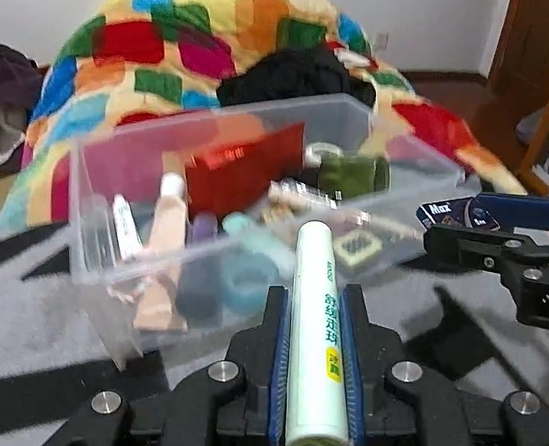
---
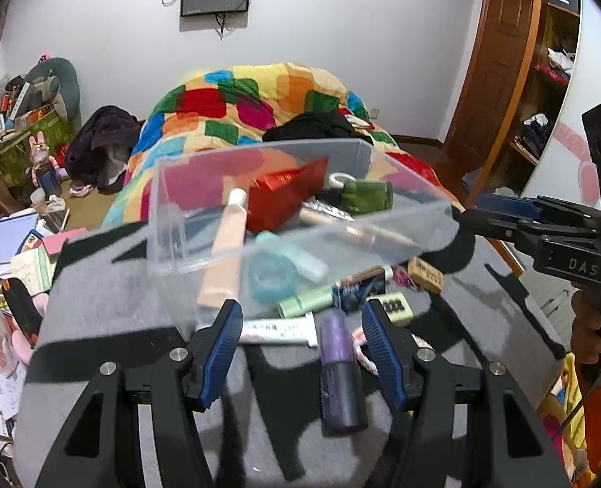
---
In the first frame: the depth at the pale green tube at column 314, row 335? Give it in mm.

102 mm

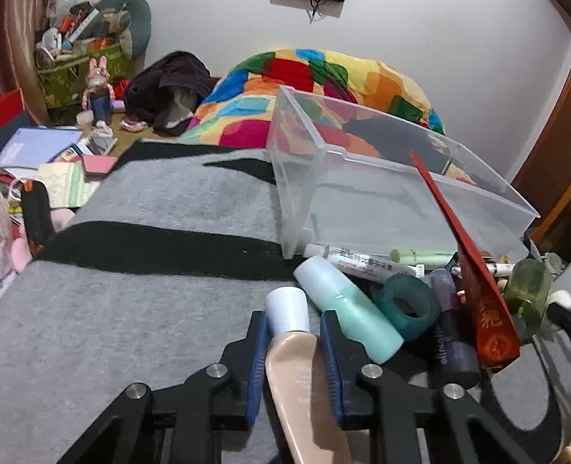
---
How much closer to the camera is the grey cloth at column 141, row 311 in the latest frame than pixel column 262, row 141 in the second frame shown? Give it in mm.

593 mm

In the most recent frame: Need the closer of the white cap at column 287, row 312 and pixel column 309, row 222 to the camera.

the white cap at column 287, row 312

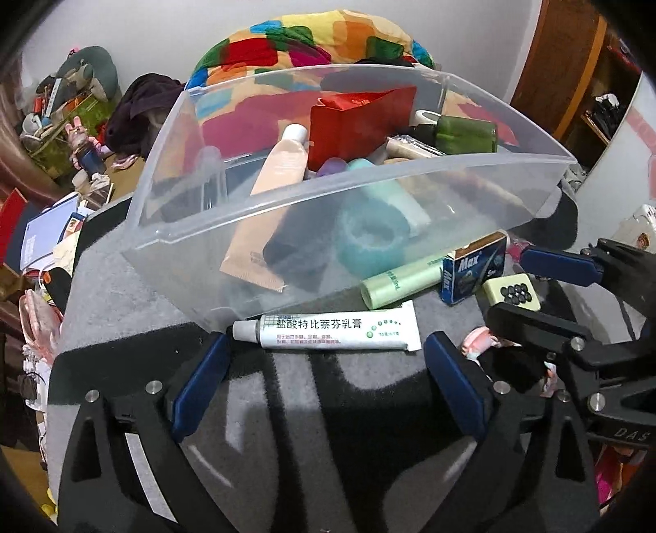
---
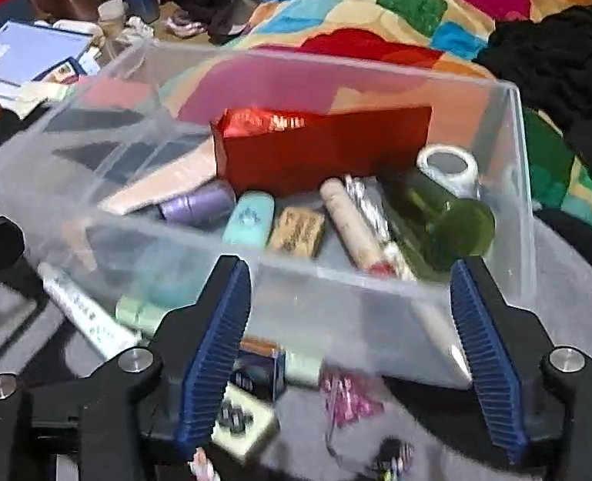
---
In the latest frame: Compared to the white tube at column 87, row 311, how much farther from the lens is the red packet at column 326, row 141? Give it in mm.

43 mm

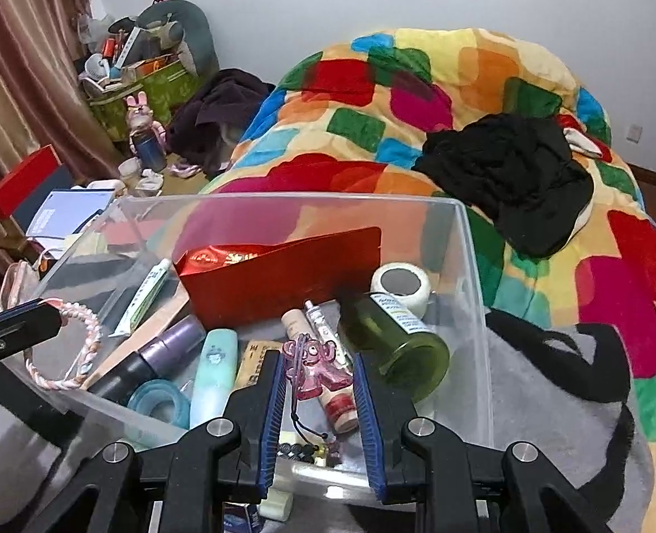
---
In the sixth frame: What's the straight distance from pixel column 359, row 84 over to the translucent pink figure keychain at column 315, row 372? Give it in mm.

670 mm

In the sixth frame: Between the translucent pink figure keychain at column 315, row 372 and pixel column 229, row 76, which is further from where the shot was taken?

pixel column 229, row 76

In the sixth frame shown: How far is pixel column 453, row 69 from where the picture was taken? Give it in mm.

616 mm

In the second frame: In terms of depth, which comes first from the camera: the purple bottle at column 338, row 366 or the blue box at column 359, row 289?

the purple bottle

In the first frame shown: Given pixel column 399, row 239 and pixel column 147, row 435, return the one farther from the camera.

pixel column 399, row 239

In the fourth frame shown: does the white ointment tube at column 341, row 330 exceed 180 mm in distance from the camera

no

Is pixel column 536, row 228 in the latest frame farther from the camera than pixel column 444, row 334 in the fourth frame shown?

yes

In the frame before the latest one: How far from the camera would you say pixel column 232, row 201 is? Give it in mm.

283 mm

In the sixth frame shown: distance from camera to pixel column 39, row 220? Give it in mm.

679 mm

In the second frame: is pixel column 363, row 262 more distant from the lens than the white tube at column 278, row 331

yes

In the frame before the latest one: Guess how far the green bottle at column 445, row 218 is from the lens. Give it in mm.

209 mm

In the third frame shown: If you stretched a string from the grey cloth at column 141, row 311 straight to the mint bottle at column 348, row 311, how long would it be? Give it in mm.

106 mm

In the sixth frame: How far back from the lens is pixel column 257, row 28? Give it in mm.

1385 mm

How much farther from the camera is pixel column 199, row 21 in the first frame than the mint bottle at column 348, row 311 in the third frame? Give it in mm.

663 mm

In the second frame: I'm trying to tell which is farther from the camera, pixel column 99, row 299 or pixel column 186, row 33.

pixel column 186, row 33

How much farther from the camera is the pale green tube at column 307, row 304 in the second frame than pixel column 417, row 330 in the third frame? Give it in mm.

57 mm

